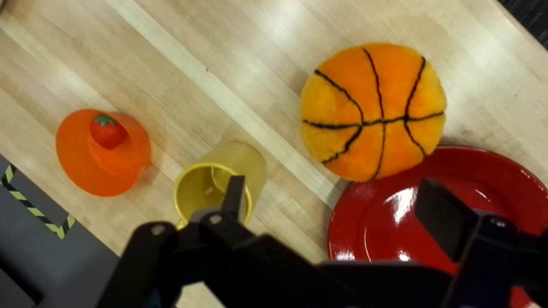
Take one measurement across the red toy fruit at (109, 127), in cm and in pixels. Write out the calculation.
Physical span ≈ 4.0 cm
Edges: (96, 142), (117, 120)
Span in the image = sqrt((117 - 96)^2 + (142 - 120)^2) = 30 px
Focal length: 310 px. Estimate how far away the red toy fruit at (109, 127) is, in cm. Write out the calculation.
Distance from the camera = focal length * physical span / span in the image = 310 * 4.0 / 30 = 41.3 cm
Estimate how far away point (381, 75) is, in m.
0.284
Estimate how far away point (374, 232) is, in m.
0.403
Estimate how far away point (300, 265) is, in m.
0.084
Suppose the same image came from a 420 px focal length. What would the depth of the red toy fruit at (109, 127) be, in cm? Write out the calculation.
Distance from the camera = focal length * physical span / span in the image = 420 * 4.0 / 30 = 56.0 cm
